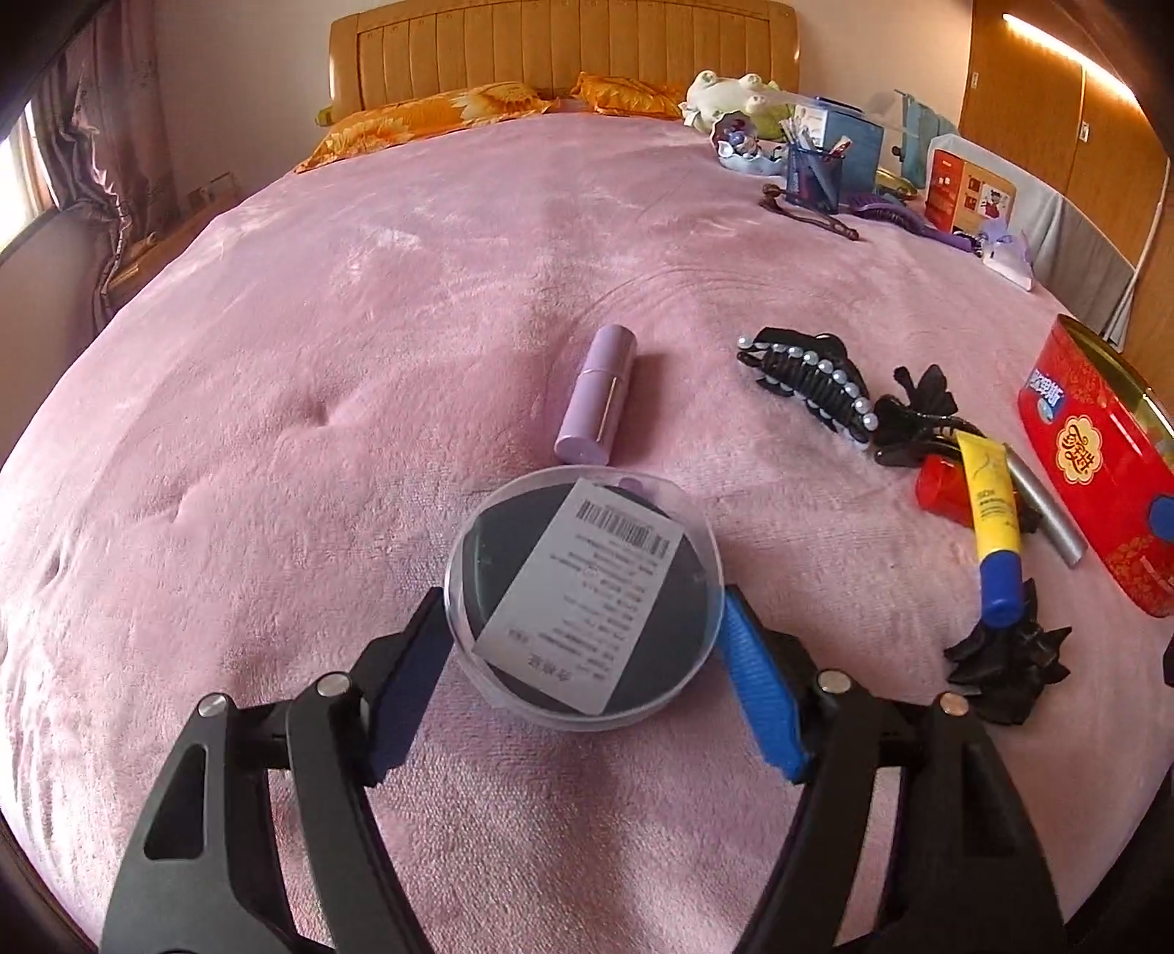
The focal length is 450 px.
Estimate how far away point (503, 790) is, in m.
0.10
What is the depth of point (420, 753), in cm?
10.1
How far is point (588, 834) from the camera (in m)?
0.09
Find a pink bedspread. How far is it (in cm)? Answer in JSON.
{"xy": [238, 494], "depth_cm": 16.4}
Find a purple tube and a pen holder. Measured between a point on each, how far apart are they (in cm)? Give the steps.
Purple tube: pixel (601, 389), depth ≈ 18.4 cm
Pen holder: pixel (813, 173), depth ≈ 45.2 cm
Difference in the image plane ≈ 49.6 cm
Depth difference = 45.2 − 18.4 = 26.8 cm
Straight-line distance = √(difference in the image plane² + depth difference²) = √(49.6² + 26.8²) = 56.4 cm
